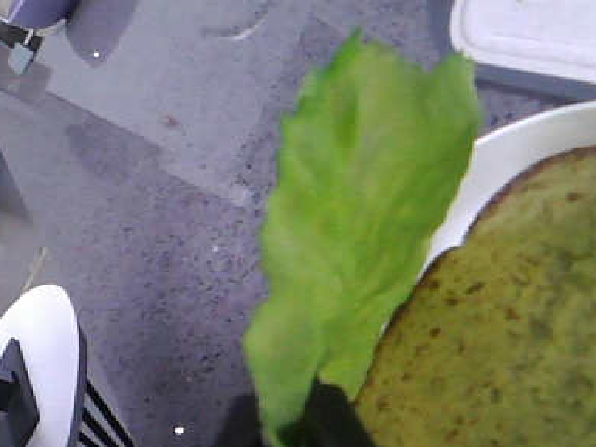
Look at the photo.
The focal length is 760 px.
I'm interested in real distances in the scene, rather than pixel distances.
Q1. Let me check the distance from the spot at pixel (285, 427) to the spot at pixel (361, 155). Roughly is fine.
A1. 44 mm

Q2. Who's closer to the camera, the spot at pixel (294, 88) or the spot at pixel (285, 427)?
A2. the spot at pixel (285, 427)

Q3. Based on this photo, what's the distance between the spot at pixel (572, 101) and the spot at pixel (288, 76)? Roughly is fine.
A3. 179 mm

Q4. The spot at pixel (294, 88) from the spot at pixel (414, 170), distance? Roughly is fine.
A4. 240 mm

